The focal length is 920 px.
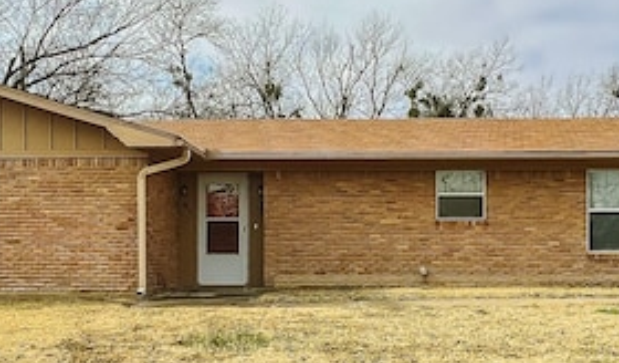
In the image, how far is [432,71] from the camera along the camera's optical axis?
34.3m

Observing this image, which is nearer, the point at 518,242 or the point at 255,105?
the point at 518,242

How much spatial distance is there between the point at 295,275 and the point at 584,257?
181 inches

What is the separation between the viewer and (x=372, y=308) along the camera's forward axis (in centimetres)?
1123

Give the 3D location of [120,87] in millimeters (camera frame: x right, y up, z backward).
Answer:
(-5763, 2879, -28117)

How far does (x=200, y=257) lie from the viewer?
49.8 feet

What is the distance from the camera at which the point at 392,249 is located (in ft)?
48.2

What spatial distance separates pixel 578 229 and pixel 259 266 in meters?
5.13

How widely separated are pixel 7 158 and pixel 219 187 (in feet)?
11.7

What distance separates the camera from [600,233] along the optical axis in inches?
576

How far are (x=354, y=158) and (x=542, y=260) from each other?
3.42m

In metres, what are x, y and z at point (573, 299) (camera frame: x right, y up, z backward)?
(3.53, -1.57, -12.29)

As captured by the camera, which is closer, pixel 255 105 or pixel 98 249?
pixel 98 249

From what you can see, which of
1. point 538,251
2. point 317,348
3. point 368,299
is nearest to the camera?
point 317,348

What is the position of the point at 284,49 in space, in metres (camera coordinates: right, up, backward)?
(-0.93, 4.85, -33.73)

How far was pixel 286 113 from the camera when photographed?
33.4m

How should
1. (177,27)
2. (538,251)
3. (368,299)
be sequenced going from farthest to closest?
(177,27)
(538,251)
(368,299)

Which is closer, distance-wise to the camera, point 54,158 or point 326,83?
point 54,158

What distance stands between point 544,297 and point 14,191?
7504 millimetres

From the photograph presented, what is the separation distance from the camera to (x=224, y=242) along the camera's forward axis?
50.0 feet

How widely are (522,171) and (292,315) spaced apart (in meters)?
5.69

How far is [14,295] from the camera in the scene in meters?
12.9

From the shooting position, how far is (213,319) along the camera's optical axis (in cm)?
1022
